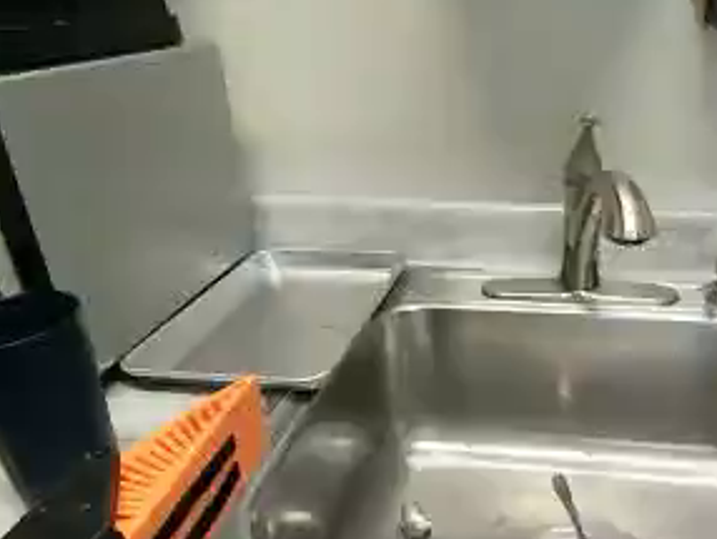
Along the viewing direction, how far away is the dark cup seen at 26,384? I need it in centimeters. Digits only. 46.4
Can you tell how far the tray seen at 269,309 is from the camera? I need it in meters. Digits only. 0.802
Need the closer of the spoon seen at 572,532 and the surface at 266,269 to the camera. spoon seen at 572,532
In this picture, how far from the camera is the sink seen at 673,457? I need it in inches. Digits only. 26.6
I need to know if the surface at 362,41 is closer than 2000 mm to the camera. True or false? true
